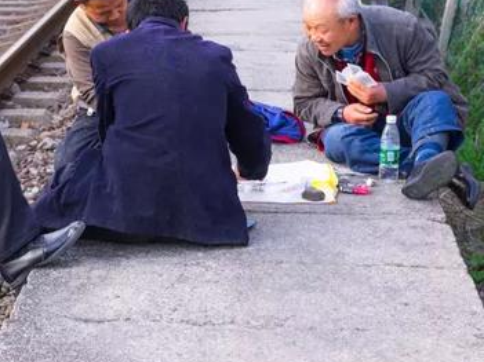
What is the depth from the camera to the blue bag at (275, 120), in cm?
641.8
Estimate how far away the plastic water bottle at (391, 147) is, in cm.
566.6
